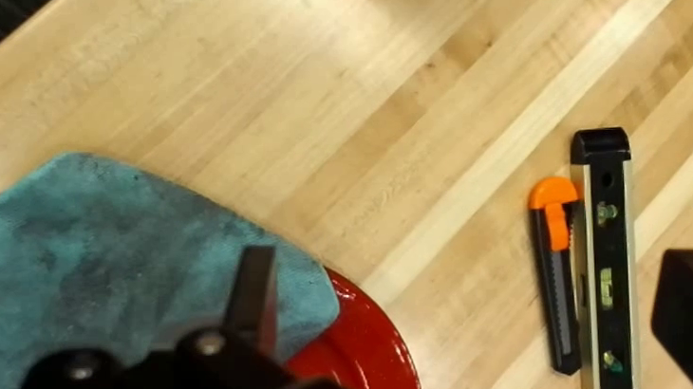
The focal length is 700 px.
Compare the spot at (26, 94) with the spot at (394, 234): which one is closer to the camera? Use a full sentence. Of the spot at (394, 234) and the spot at (26, 94), the one nearer the lens is the spot at (26, 94).
Let me know the depth of the spot at (476, 273). Use a full sentence. From the lens, the spot at (476, 273) is about 50.2 centimeters away.
Looking at this photo, is the spot at (635, 206) or the spot at (22, 134) farther from where the picture was taken? Use a full sentence. Between the spot at (635, 206) and the spot at (22, 134), the object deeper in the scene is the spot at (635, 206).
So how far away from us is the spot at (247, 80) in this picture? Use a full sentence. The distance between the lens and the spot at (247, 80) is 44.3 centimeters.
